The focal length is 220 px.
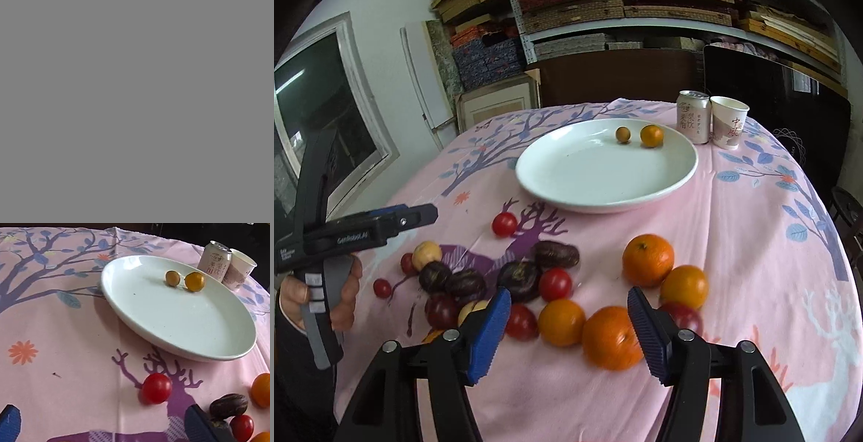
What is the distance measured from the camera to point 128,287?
342 mm

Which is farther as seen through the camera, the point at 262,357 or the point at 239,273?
the point at 239,273

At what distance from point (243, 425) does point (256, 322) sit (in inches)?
10.73

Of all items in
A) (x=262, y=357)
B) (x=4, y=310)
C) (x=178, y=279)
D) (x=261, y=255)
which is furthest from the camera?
(x=261, y=255)

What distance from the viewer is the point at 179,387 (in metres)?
0.23

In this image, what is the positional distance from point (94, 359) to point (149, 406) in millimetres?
77

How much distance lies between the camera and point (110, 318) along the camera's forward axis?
11.26 inches

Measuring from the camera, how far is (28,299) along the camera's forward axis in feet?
0.90

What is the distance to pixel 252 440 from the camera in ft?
0.61

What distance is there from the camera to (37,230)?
0.46 metres

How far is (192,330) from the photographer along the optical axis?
0.31 meters

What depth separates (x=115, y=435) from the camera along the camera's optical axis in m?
0.17

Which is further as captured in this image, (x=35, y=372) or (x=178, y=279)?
(x=178, y=279)

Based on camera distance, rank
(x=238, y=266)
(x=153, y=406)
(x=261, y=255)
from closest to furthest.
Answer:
(x=153, y=406) → (x=238, y=266) → (x=261, y=255)

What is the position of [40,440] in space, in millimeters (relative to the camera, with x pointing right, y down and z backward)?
(-77, 90, -153)

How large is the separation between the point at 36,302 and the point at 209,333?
0.25m

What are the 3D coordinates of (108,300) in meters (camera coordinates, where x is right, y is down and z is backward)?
(-0.031, -0.039, -0.259)

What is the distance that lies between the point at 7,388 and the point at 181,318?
25.3 centimetres

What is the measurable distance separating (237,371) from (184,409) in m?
0.12

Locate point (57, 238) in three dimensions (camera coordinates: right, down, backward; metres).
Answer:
(-0.170, -0.221, -0.443)

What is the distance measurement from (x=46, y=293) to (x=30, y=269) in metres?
0.08

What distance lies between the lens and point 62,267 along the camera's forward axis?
363 millimetres

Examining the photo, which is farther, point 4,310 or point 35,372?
point 4,310
